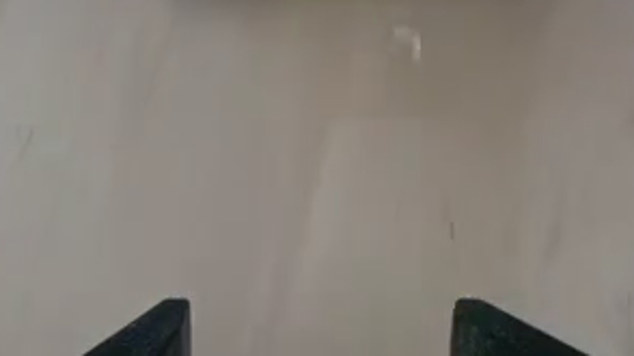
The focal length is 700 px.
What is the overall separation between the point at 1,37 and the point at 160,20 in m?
0.043

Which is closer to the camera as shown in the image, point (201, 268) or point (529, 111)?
point (201, 268)

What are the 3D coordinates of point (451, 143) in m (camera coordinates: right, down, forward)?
(0.033, -0.009, 0.180)

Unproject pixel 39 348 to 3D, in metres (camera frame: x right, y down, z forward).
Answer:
(-0.063, 0.039, 0.153)

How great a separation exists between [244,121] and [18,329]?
0.074 metres

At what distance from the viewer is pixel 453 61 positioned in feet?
0.617

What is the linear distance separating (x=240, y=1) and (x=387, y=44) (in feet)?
0.135

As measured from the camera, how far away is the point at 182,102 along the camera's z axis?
0.582 feet

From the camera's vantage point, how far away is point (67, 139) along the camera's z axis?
171 mm

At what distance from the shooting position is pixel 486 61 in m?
0.189

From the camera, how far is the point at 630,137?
0.184m

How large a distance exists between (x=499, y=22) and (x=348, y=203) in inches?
2.62

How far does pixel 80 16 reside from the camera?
7.25 inches

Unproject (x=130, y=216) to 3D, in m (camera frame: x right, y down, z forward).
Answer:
(-0.045, 0.009, 0.166)

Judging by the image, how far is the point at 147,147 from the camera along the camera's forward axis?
17.2cm

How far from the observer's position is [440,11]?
0.193m

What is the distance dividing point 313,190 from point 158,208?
0.038 m

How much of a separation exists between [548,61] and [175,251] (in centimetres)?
10.9

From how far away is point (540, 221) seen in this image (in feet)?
0.572
